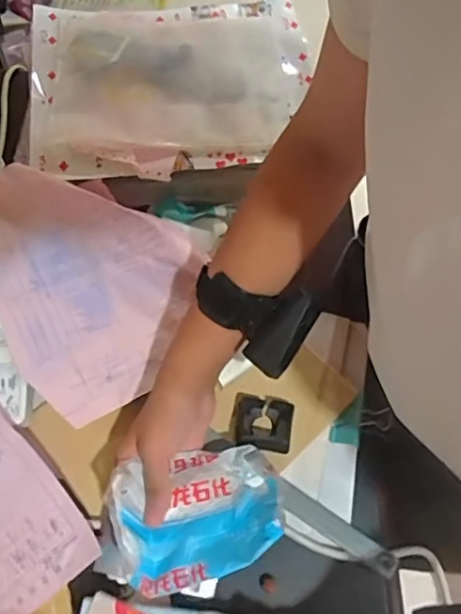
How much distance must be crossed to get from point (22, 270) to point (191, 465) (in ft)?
0.777

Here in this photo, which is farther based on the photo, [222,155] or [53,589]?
[222,155]

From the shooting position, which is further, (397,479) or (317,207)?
(397,479)

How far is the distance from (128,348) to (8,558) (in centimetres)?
19.0

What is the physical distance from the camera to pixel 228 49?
61.3 centimetres

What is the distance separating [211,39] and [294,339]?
1.239 ft

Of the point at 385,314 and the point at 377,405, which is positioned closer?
the point at 385,314

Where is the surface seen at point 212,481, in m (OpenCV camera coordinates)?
(-0.015, 0.138, 0.475)

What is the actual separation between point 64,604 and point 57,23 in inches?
22.75

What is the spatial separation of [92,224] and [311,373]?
0.263 meters

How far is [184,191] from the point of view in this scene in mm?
601

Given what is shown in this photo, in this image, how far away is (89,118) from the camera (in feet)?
1.850

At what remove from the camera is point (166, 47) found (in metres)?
0.598

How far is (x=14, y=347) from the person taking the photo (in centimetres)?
50.7

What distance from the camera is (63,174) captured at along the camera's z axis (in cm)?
55.5

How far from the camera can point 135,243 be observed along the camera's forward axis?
21.60 inches

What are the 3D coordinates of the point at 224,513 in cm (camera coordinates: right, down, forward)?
(-0.5, 15.5, 45.4)

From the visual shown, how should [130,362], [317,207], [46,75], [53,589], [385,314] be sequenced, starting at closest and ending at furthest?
1. [385,314]
2. [317,207]
3. [53,589]
4. [130,362]
5. [46,75]

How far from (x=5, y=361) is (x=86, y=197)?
0.168m

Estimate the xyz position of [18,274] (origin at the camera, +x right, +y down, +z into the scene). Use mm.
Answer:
(-200, -32, 527)

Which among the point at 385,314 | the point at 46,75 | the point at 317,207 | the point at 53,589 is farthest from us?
the point at 46,75

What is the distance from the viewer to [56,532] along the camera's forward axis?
1.548 feet

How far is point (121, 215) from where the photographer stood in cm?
53.7
